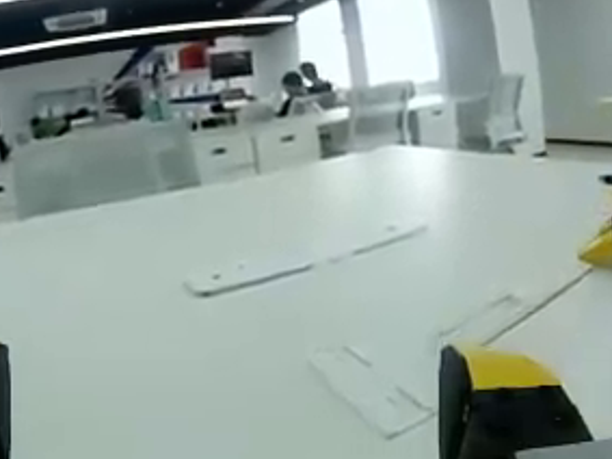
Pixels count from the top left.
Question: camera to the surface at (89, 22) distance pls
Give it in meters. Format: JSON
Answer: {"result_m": 4.579}

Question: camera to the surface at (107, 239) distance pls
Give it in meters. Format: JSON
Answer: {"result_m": 0.860}

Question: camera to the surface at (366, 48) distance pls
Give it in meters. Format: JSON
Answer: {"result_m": 5.634}

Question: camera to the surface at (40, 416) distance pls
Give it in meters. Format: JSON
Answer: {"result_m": 0.292}

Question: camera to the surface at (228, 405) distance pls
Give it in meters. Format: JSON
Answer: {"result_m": 0.313}

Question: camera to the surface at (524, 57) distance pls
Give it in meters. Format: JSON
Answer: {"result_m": 3.853}

